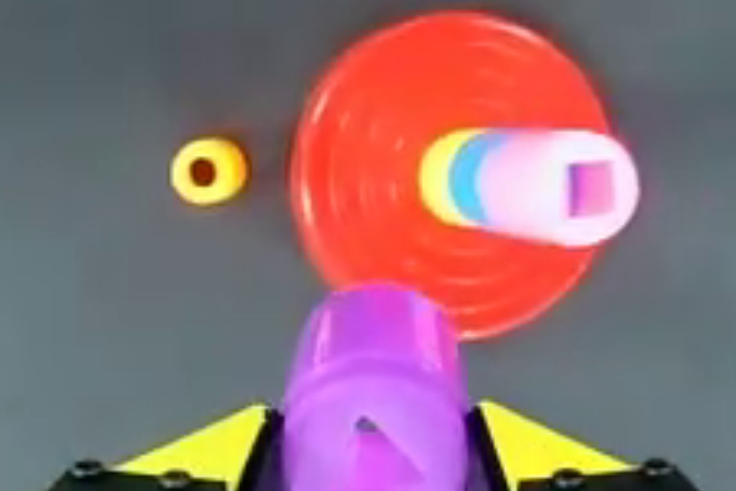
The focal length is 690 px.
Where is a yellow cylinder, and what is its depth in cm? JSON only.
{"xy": [214, 168], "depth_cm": 31.2}
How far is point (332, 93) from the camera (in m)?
0.34
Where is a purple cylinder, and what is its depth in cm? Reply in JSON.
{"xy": [381, 400], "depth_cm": 10.1}
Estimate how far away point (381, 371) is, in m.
0.10
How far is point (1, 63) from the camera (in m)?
0.33
